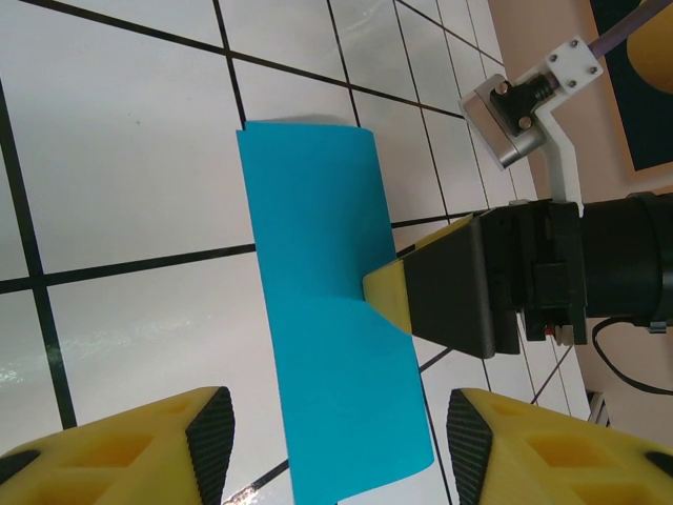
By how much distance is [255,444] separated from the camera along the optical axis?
0.179 metres

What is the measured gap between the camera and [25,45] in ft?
0.467

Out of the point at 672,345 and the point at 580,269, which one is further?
the point at 672,345

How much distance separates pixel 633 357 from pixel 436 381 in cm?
46.8

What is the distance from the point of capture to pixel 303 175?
0.749ft

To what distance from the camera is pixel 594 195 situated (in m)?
0.591

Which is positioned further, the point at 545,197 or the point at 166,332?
the point at 545,197

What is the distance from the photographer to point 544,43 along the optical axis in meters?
0.609

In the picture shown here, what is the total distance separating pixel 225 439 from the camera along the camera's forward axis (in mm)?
91

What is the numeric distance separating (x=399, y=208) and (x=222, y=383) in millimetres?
181

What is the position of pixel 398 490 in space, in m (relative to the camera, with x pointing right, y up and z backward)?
(0.037, -0.137, -0.240)

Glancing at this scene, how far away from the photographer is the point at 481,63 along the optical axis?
1.680ft

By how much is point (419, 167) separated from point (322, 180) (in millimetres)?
129

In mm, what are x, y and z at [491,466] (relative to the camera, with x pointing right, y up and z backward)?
(27, -36, -70)

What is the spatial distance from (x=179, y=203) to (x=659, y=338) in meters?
0.664

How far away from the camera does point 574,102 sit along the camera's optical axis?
591 mm

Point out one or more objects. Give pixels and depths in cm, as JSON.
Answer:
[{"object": "paper", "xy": [326, 316], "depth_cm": 22.1}]

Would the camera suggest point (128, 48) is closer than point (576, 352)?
Yes
